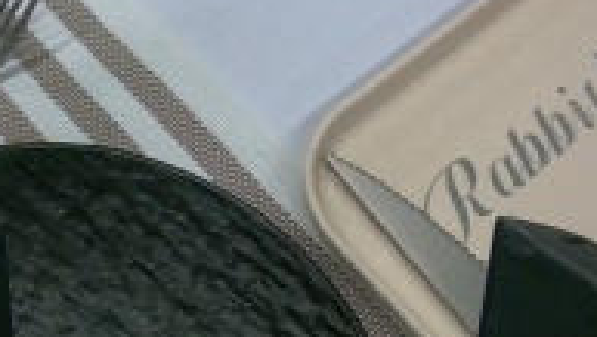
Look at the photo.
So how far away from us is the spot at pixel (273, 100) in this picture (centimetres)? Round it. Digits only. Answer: 25
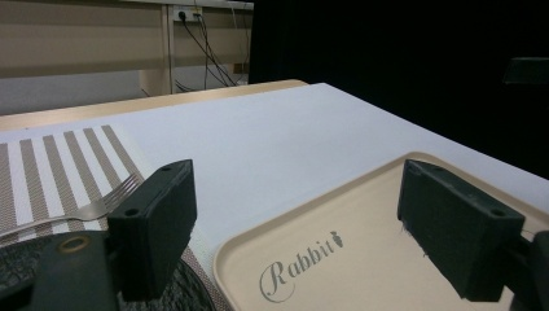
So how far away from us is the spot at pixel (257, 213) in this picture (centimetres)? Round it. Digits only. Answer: 30
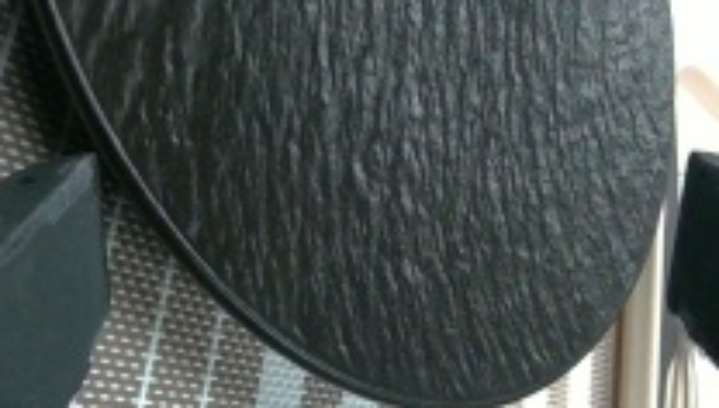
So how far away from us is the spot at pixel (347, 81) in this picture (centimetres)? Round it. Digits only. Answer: 16
